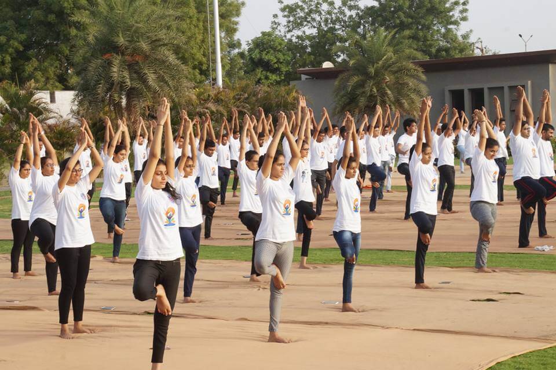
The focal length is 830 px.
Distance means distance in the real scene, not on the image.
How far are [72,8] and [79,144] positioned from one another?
40181mm

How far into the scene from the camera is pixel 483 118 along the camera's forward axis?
12664mm

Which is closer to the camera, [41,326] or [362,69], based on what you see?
[41,326]

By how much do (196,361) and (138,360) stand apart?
1.82 feet

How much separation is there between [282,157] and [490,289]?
386cm

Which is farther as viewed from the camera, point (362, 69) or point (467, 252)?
point (362, 69)

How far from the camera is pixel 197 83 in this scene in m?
54.1

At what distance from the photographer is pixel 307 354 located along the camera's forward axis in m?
7.66

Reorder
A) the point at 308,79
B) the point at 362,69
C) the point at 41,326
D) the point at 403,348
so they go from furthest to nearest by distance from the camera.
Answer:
the point at 308,79
the point at 362,69
the point at 41,326
the point at 403,348

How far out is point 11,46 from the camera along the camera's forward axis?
48.4 m

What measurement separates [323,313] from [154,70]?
73.2 ft

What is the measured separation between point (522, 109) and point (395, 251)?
338 centimetres

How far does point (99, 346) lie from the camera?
822 centimetres

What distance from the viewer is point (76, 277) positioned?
8.82 meters

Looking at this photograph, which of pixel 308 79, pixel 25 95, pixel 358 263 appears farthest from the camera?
pixel 308 79

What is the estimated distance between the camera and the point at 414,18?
62281mm

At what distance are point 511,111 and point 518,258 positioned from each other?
28.6 meters

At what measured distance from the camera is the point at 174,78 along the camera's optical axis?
102ft

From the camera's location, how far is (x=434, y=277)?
1210 centimetres

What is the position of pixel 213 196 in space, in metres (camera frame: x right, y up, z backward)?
(-1.36, -0.24, -17.42)

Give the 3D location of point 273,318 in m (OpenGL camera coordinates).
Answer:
(-0.05, -1.32, -8.20)

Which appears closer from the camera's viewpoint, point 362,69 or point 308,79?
point 362,69

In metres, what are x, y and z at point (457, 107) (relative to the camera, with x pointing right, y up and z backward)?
(9.60, 4.16, -44.22)
